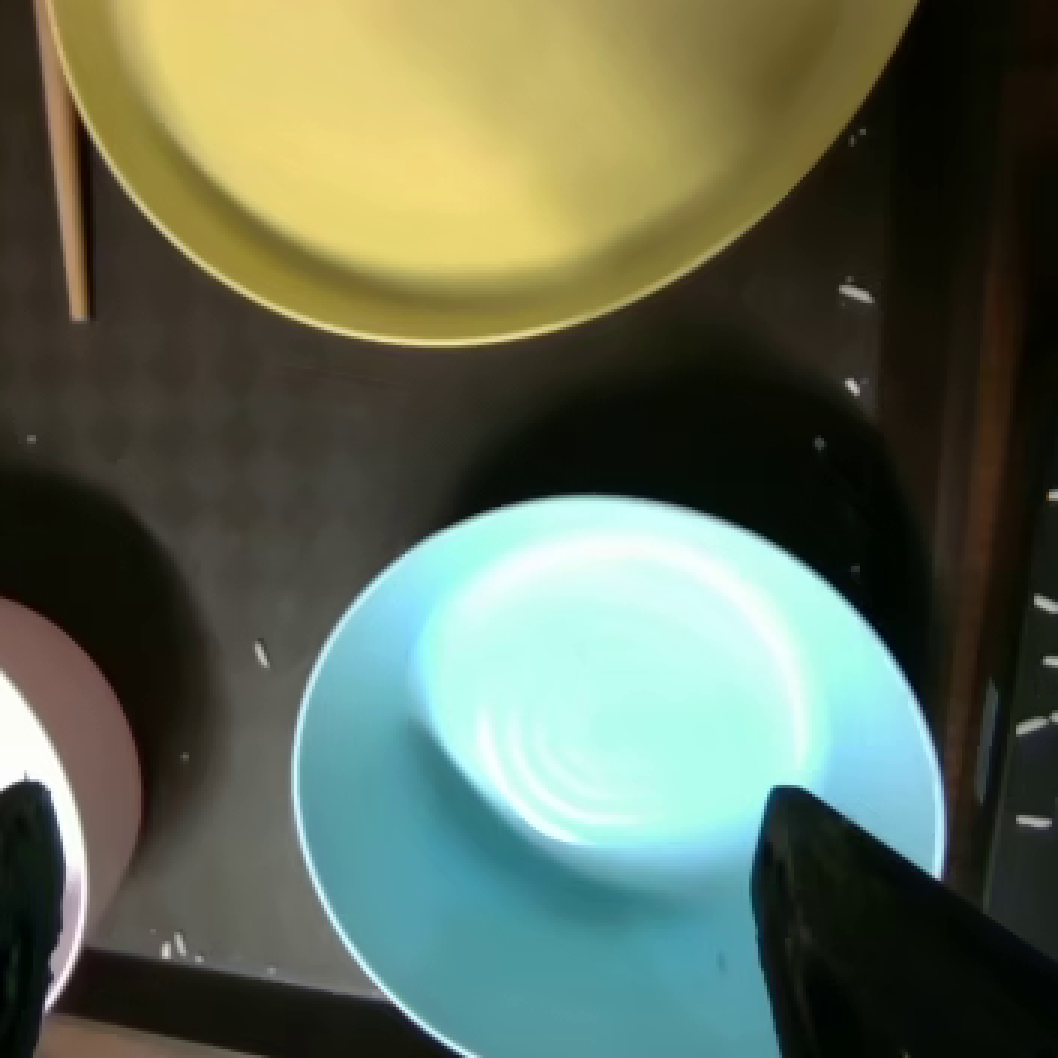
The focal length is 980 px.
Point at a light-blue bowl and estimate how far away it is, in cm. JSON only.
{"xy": [534, 894], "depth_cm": 22.6}
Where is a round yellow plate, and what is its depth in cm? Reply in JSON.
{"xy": [448, 157], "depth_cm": 21.6}
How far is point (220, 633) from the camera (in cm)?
24.9
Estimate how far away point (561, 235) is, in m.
0.211
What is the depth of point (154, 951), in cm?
26.7
